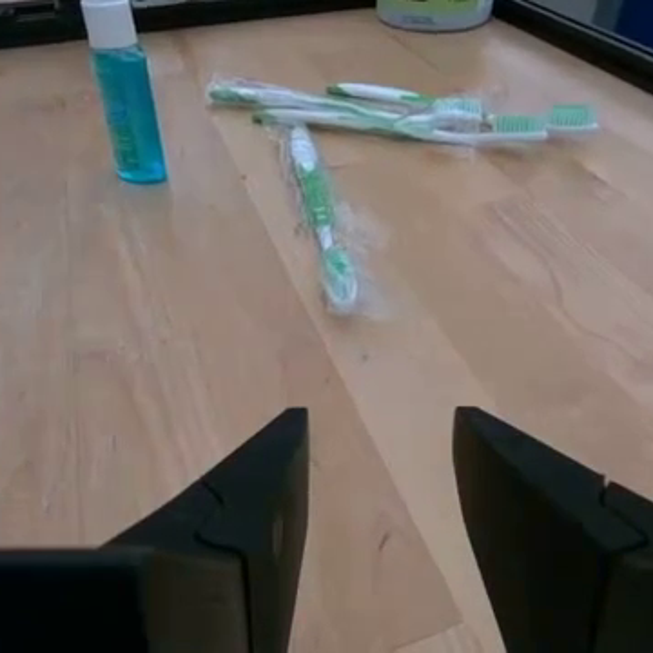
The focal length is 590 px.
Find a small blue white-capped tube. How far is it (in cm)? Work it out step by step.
Position in the image: (120, 100)
Endpoints: (101, 95), (150, 85)
Span in pixels = √((150 - 101)² + (95 - 85)²) = 50 px
Real span ≈ 2.6 cm
Depth = focal length × real span / span in pixels = 590 × 2.6 / 50 = 30.7 cm
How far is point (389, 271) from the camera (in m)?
0.265
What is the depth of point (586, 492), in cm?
7.1
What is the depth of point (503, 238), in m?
0.283
